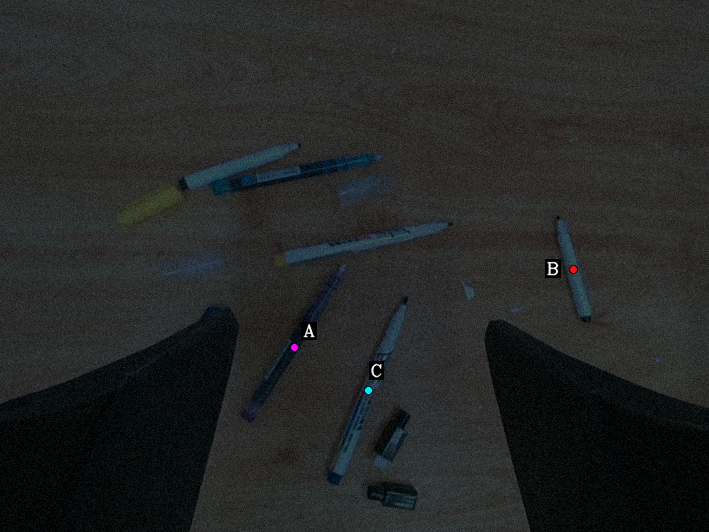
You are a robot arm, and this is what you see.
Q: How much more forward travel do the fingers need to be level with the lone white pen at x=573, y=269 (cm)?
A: 13.9 centimeters forward.
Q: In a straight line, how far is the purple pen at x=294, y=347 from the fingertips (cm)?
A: 14.9 centimeters, roughly.
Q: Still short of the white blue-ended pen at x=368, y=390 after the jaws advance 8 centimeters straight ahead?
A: no
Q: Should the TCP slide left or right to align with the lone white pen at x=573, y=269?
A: The lone white pen at x=573, y=269? right.
